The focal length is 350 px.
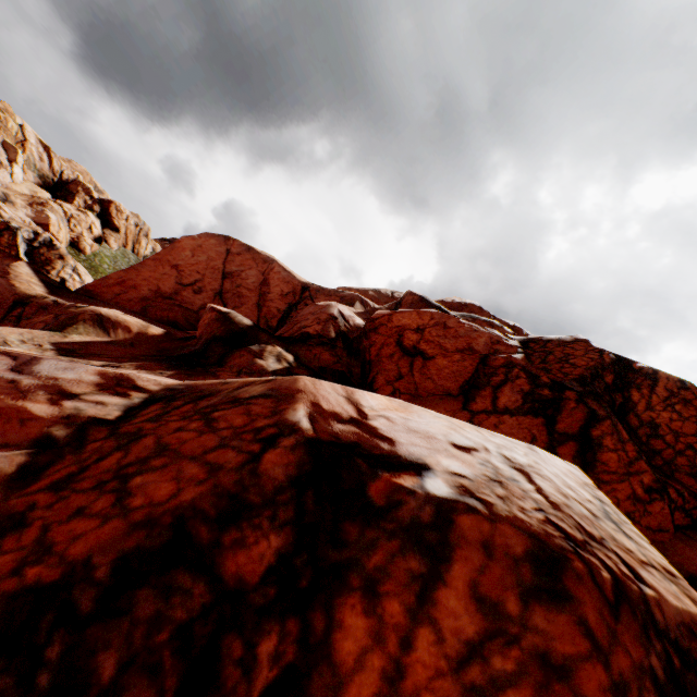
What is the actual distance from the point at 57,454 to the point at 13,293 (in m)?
17.2

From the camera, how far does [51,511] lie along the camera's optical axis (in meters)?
3.72

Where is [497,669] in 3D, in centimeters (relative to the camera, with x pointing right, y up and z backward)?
(133, -287, -312)

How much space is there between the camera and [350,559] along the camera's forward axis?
3.64 m

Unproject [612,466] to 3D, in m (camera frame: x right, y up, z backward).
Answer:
(8.99, -4.02, -11.87)

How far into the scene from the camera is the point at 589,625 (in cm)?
322

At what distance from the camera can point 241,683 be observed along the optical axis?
3.06 meters

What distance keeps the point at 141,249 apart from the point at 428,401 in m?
59.6

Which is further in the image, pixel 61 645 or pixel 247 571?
pixel 247 571

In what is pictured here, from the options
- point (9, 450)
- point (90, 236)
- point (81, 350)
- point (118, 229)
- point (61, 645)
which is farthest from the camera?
point (118, 229)

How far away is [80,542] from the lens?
330 centimetres

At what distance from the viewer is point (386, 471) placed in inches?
160

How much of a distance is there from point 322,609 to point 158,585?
5.15 feet

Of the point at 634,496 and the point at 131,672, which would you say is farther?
the point at 634,496

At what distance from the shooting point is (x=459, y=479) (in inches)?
175

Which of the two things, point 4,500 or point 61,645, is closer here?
point 61,645

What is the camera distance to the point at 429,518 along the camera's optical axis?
3.74 metres

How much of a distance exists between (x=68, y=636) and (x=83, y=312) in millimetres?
16086

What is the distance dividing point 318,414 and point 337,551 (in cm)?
177

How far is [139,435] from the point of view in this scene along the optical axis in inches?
184

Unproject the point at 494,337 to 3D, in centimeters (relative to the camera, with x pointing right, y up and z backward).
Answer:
(650, 51, -1548)

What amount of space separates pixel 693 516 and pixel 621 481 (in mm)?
2878

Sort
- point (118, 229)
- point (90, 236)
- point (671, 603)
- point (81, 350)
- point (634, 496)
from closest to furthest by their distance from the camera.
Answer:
point (671, 603), point (634, 496), point (81, 350), point (90, 236), point (118, 229)
